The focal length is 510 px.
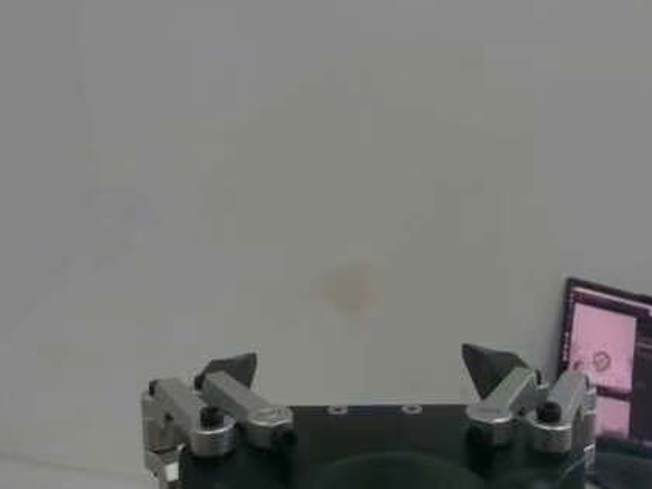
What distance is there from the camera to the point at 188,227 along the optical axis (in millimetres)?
707

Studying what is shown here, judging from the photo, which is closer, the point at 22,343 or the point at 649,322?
the point at 22,343

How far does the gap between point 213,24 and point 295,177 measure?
0.796 ft

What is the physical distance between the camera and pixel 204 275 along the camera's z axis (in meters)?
0.708

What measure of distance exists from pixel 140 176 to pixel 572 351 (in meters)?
0.670

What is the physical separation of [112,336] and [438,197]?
1.622 feet

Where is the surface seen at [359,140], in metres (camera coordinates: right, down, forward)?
(0.048, -0.150, 0.736)

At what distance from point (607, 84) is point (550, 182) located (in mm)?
189

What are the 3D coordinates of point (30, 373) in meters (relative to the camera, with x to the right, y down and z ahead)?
(-0.389, 0.169, 0.678)

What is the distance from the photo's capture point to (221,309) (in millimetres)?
709

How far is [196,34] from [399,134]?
31.8 centimetres

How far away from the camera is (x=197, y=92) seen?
71.1cm

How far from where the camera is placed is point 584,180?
0.783m

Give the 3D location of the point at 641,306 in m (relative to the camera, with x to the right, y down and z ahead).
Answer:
(0.494, 0.097, 0.783)

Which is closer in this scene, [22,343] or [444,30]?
[22,343]

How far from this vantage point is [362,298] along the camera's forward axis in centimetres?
73.3

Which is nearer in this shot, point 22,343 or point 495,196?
point 22,343

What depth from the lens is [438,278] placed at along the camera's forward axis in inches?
29.46

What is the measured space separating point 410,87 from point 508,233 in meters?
0.262

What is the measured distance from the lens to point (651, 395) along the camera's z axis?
754 mm

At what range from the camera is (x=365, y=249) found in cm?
73.5
